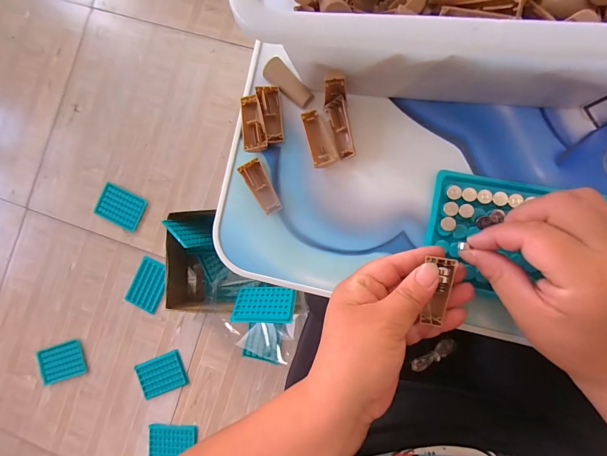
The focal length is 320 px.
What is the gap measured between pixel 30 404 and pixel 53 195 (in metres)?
0.600

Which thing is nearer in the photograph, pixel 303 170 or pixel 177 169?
pixel 303 170

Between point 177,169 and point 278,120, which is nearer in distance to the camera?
point 278,120

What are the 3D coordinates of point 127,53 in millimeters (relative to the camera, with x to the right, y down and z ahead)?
(-515, -510, 926)

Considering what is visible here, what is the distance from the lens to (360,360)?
0.646 feet

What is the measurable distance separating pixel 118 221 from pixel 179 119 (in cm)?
33.1

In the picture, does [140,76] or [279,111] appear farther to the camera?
[140,76]

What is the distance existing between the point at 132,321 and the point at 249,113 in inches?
31.17

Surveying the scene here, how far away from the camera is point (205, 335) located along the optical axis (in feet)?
2.714

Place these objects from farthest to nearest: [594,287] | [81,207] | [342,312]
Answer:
[81,207]
[342,312]
[594,287]

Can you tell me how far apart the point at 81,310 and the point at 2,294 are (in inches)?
10.14

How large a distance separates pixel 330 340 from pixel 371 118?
7.39 inches

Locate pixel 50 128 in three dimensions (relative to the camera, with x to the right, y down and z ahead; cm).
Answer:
(-74.7, -29.3, 93.7)

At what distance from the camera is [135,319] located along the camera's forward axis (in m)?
0.858

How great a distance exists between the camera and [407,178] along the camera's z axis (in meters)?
0.269

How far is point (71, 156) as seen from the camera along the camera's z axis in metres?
0.924

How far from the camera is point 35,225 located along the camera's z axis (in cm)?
92.0

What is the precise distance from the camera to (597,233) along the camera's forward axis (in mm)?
173

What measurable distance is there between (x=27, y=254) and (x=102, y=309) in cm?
31.0

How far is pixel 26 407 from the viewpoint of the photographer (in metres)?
0.906

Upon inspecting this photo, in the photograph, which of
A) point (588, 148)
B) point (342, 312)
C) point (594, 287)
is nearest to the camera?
point (594, 287)

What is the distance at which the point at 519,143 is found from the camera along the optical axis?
0.261m

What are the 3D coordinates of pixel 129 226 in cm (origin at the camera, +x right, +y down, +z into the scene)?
(-47.8, -0.5, 86.8)
